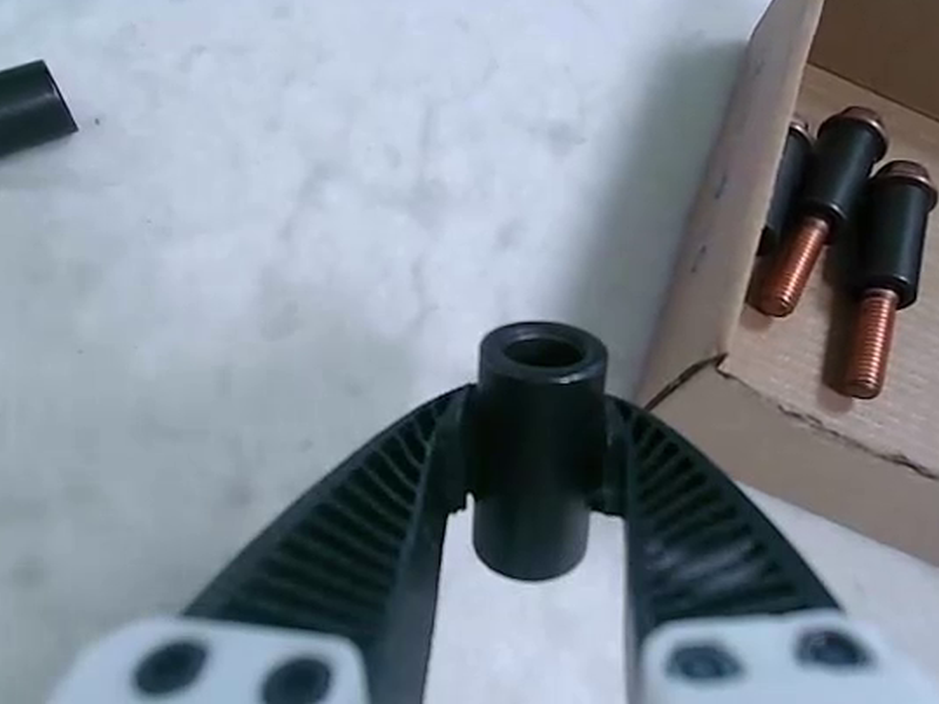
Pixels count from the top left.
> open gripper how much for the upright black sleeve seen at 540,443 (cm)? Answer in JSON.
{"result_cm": 2.2}
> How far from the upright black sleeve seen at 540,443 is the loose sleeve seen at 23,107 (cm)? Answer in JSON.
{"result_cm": 14.8}
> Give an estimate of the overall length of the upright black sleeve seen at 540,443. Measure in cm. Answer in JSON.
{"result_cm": 4.2}
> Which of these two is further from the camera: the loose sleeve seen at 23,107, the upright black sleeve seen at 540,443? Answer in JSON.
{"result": "loose sleeve"}
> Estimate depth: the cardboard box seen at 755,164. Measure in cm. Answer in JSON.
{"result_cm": 18.0}
